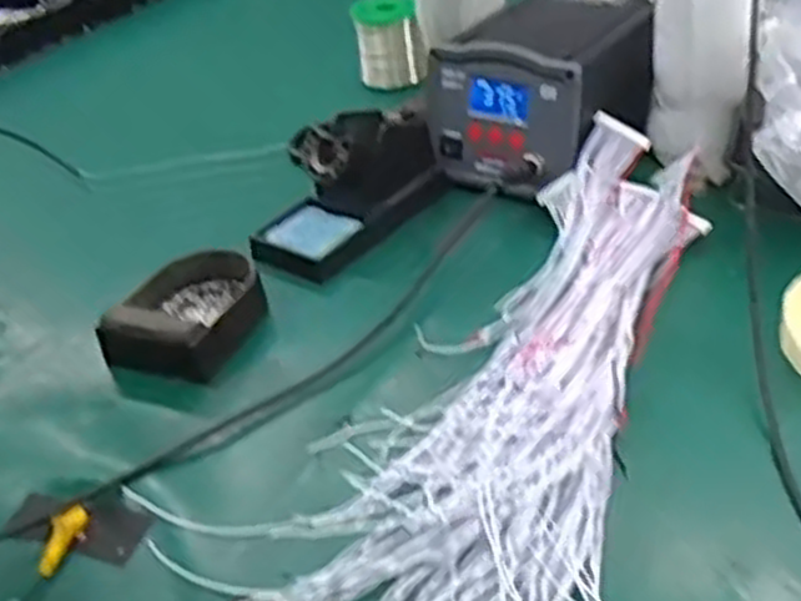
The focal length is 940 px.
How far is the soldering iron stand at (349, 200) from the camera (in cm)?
69.5
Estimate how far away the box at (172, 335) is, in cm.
61.3
